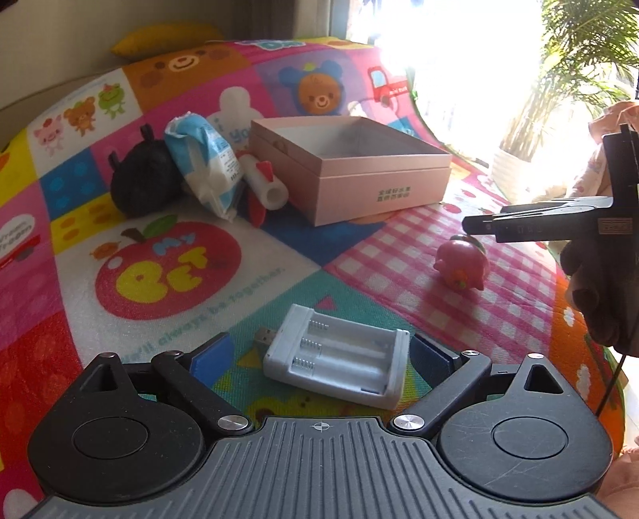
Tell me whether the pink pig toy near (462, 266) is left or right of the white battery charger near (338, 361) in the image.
right
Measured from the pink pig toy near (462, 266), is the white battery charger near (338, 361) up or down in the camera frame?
down
